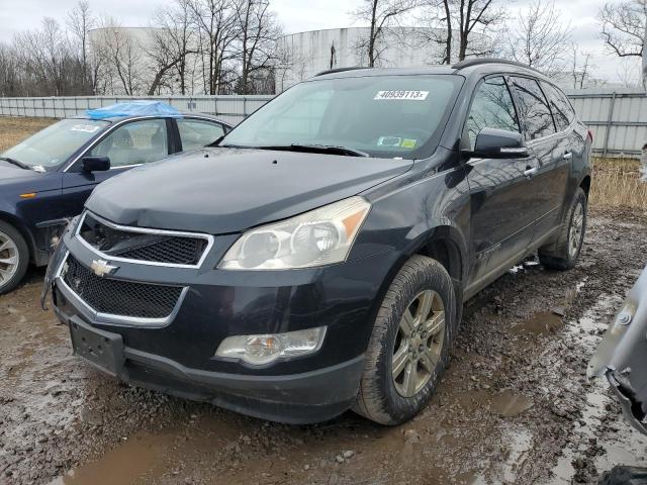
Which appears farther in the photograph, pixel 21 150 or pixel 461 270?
pixel 21 150

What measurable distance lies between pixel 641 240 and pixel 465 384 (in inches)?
191

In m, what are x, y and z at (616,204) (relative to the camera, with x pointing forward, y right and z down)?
(8.91, 5.08, -0.66)

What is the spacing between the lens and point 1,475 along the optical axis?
88.3 inches

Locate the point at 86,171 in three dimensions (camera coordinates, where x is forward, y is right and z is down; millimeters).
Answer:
(4754, -2194, -660)

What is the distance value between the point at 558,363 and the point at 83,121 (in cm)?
498

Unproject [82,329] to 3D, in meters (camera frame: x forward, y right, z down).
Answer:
(2.29, -1.07, 0.39)

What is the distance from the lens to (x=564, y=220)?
188 inches

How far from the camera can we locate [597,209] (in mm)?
8602

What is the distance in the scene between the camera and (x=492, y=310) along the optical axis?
412cm

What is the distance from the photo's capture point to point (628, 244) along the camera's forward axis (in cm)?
639

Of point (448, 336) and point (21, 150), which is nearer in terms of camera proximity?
point (448, 336)

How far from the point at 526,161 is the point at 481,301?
49.5 inches

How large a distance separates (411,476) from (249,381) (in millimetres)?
860

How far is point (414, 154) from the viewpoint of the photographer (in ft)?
9.22

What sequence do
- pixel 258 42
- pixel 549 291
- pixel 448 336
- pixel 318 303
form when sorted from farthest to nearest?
pixel 258 42 > pixel 549 291 > pixel 448 336 > pixel 318 303

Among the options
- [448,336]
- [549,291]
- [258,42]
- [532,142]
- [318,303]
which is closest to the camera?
[318,303]

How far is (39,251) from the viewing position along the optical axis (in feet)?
14.8

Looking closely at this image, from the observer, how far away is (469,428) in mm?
2590

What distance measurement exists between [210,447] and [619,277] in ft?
14.3

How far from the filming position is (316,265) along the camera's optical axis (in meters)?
2.04

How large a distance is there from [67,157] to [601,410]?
4688 mm
